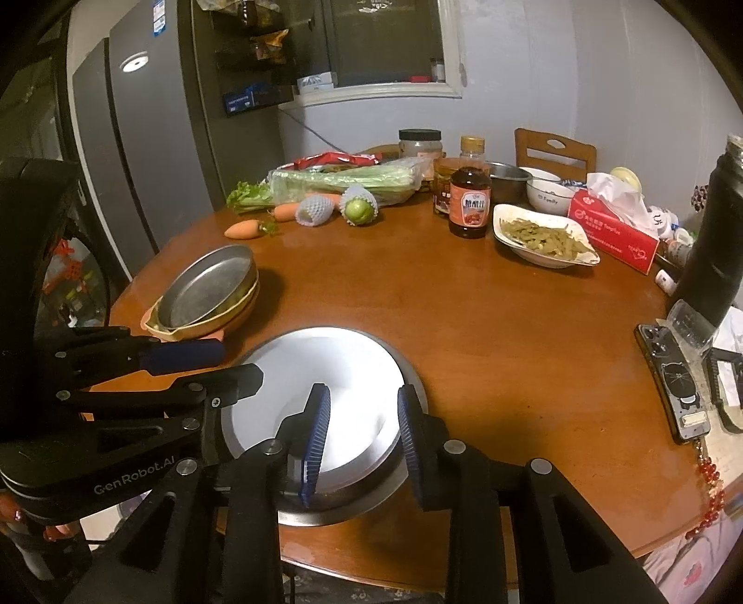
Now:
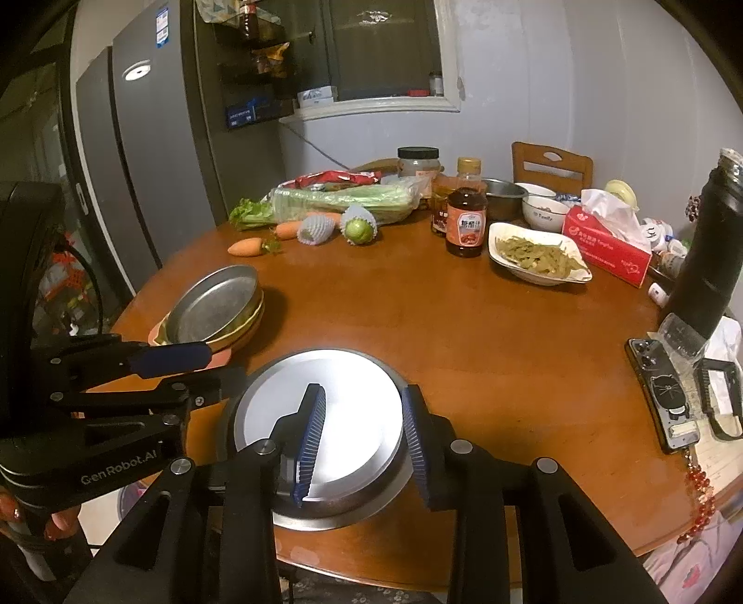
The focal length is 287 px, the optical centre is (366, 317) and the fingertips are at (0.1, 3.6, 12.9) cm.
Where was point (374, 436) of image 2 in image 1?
[372, 423]
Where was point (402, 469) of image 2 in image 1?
[401, 461]
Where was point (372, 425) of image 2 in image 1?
[370, 408]
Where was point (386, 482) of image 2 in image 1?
[385, 474]
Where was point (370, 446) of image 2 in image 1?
[367, 436]
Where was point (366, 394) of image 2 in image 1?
[364, 374]
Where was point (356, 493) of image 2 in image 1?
[353, 485]
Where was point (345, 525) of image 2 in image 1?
[341, 520]
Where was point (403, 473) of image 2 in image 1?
[402, 467]
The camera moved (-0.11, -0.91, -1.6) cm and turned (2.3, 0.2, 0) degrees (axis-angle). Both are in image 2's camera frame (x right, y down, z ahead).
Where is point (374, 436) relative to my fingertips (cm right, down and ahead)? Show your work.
Match in image 1: (372, 423)
Lens distortion: small
Corrected for the turn = (372, 423) rotated by (-2.3, -0.2, 0) degrees = (371, 436)
Disparity in x = 371 − 374 = -3 px, too small to triangulate
Estimated depth ≈ 15.5 cm
Right of the camera ≈ 0.5 cm
Down from the camera ≈ 6.8 cm
From the fingertips = (right, down, depth) − fingertips = (0.5, 6.8, 15.5) − (0.1, 3.6, 12.9) = (0.4, 3.2, 2.6) cm
Is that point where the fingertips would close? no
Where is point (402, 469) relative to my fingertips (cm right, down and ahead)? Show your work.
Match in image 1: (401, 461)
Lens distortion: too large to triangulate
Estimated depth ≈ 15.1 cm
Right of the camera ≈ 2.1 cm
Down from the camera ≈ 8.9 cm
From the fingertips = (right, down, depth) − fingertips = (2.1, 8.9, 15.1) − (0.1, 3.6, 12.9) = (2.0, 5.3, 2.2) cm
Is that point where the fingertips would close? no
